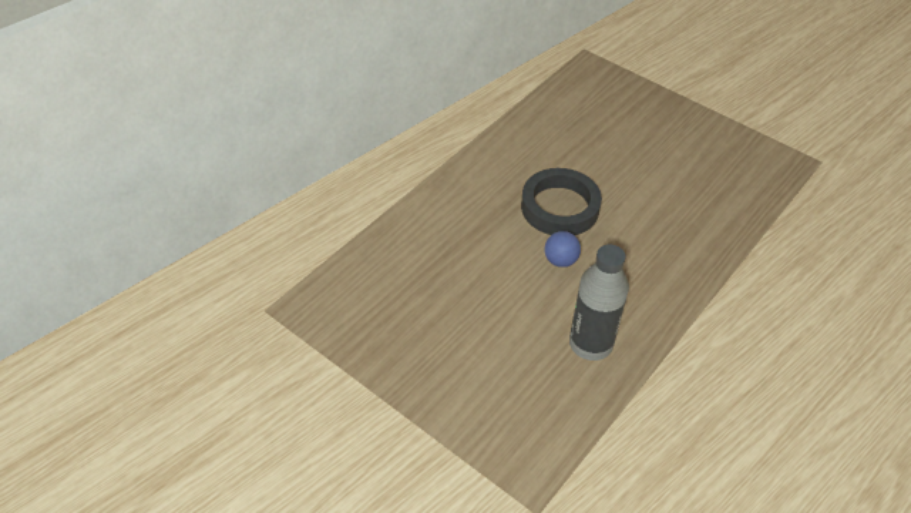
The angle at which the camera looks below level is 49°.
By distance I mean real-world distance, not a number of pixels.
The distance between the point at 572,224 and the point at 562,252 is 0.07 m.
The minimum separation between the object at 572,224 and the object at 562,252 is 0.02 m.
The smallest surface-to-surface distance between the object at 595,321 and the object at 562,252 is 0.08 m.
